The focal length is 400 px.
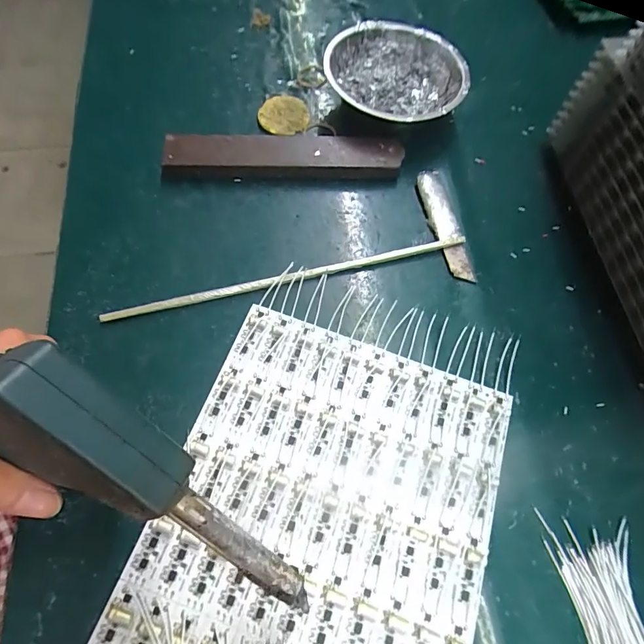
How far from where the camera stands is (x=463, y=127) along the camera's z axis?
0.37m

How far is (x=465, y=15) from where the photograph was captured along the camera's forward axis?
437 mm

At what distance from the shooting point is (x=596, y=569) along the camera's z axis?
24.2 cm

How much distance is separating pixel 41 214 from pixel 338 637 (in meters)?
1.63

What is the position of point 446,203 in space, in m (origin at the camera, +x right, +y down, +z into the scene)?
(0.102, -0.097, 0.333)

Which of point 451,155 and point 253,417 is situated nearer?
point 253,417

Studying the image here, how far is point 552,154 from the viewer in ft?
1.20

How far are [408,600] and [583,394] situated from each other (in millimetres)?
183

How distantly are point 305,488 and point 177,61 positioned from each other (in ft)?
1.91

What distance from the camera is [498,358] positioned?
0.959ft

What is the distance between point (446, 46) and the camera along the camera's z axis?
1.174 feet

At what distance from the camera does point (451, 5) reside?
433 millimetres

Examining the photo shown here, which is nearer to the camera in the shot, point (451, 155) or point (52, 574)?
point (52, 574)

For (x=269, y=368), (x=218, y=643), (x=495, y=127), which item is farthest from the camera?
(x=495, y=127)

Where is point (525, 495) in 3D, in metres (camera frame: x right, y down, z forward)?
(0.130, 0.111, 0.259)

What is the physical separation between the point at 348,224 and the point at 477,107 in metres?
0.18

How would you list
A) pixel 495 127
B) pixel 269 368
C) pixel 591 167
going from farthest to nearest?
pixel 495 127 > pixel 591 167 > pixel 269 368

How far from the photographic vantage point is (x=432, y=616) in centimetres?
22.9

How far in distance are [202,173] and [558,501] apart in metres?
0.36

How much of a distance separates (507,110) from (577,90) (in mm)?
68

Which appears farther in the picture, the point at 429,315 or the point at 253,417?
the point at 429,315

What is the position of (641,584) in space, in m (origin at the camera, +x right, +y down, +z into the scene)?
(0.192, 0.158, 0.243)

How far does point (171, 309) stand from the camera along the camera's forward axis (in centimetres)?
29.3
